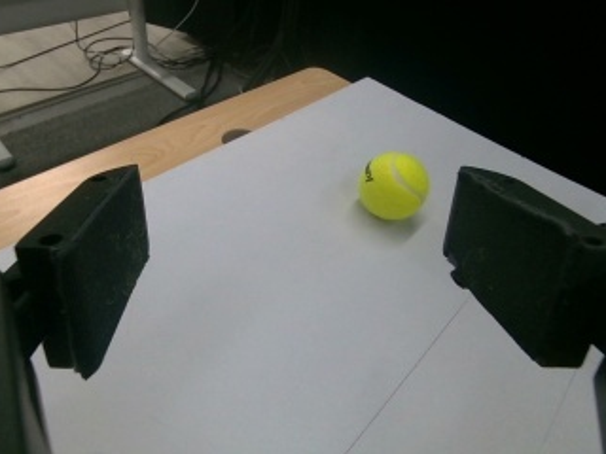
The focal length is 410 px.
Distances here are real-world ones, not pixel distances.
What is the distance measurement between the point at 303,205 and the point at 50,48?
2.183m

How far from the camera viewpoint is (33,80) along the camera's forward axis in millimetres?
1735

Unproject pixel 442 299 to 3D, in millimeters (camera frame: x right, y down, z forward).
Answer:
(121, 64, 370)

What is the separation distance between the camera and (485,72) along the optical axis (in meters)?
1.088

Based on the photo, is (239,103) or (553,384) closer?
(553,384)

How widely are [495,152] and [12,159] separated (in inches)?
57.70

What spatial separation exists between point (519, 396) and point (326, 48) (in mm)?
1476

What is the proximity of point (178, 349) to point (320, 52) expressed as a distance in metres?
1.502

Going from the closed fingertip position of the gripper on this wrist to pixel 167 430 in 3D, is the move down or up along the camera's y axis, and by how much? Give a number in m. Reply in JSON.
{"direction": "down", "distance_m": 0.133}

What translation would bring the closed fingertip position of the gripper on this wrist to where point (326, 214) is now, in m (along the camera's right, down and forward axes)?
(0.027, -0.008, 0.312)

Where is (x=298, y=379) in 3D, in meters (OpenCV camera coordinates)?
(-0.004, 0.109, 0.294)

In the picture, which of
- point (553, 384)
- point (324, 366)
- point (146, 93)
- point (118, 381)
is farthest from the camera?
point (146, 93)

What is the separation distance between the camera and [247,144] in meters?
0.482

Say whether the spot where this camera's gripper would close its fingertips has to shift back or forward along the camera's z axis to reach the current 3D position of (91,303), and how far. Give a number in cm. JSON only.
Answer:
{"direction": "back", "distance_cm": 3.2}

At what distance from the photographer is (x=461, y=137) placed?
1.890 ft

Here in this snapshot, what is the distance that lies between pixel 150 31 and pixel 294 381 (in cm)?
247.6

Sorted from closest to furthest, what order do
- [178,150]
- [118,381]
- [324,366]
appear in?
[118,381] → [324,366] → [178,150]

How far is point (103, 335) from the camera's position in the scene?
0.267 feet

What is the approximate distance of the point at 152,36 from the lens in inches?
87.15

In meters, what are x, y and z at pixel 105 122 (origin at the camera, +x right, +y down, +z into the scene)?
(-0.806, -0.428, 1.609)

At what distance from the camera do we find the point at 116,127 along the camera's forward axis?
1.593m

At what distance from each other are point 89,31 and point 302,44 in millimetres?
1342

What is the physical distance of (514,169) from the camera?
54.0 centimetres

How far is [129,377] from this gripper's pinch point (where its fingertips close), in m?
0.226

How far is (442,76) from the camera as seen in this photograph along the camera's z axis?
3.946ft

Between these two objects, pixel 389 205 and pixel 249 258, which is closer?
pixel 249 258

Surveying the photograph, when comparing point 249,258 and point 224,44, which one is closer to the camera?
point 249,258
